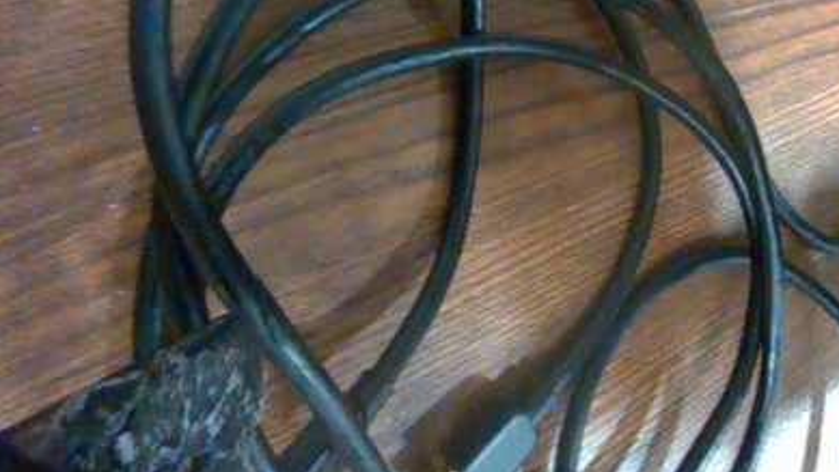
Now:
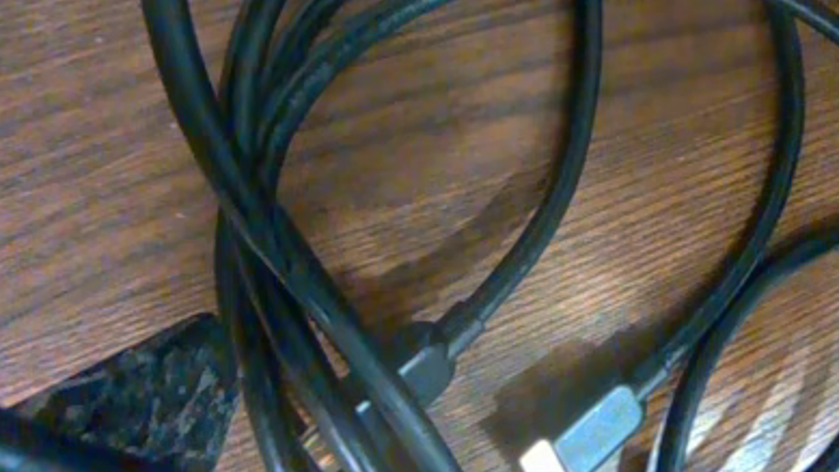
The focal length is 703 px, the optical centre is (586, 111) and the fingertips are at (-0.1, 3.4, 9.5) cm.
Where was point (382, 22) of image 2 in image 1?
[315, 104]
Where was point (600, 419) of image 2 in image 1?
[502, 447]
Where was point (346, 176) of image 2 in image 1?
[280, 243]
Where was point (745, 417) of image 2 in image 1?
[632, 428]
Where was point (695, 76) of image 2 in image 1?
[580, 136]
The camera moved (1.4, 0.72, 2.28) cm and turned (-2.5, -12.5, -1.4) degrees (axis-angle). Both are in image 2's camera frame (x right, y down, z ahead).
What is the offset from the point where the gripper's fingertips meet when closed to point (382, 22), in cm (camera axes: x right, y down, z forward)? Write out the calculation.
Match in image 1: (315, 104)
Lens distortion: small
With the camera's turn undone = (315, 104) rotated by (2.5, 12.5, 1.4) degrees = (480, 70)
Parallax in x = 480 − 382 = 98 px
Pixels from centre = 480 − 586 = -106 px
Depth = (focal length × move right − pixels from centre × move ahead) / parallax = (703 × 1.4 − (-106) × 2.28) / 98 = (984.2 − (-241.68)) / 98 = 1225.88 / 98 = 12.5 cm
Right of the camera = (x − centre x) × depth / focal length = (382 − 586) × 12.5 / 703 = -3.6 cm
Down from the camera = (y − centre y) × depth / focal length = (22 − 111) × 12.5 / 703 = -1.6 cm
From the fingertips = (right, down, depth) − fingertips = (-3.6, -1.6, 12.5) − (-0.1, 3.4, 9.5) = (-3.5, -5.0, 3.0) cm
Between the fingers? no
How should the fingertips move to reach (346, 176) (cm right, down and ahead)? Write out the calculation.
Match in image 1: (280, 243)
Lens distortion: small
With the camera's turn undone = (280, 243) rotated by (2.5, 12.5, 1.4) degrees = (448, 199)
Parallax in x = 448 − 346 = 102 px
Pixels from centre = 448 − 586 = -138 px
Depth = (focal length × move right − pixels from centre × move ahead) / parallax = (703 × 1.4 − (-138) × 2.28) / 102 = (984.2 − (-314.64)) / 102 = 1298.84 / 102 = 12.7 cm
Right of the camera = (x − centre x) × depth / focal length = (346 − 586) × 12.7 / 703 = -4.3 cm
Down from the camera = (y − centre y) × depth / focal length = (176 − 111) × 12.7 / 703 = 1.2 cm
From the fingertips = (right, down, depth) − fingertips = (-4.3, 1.2, 12.7) − (-0.1, 3.4, 9.5) = (-4.2, -2.2, 3.2) cm
Between the fingers? no
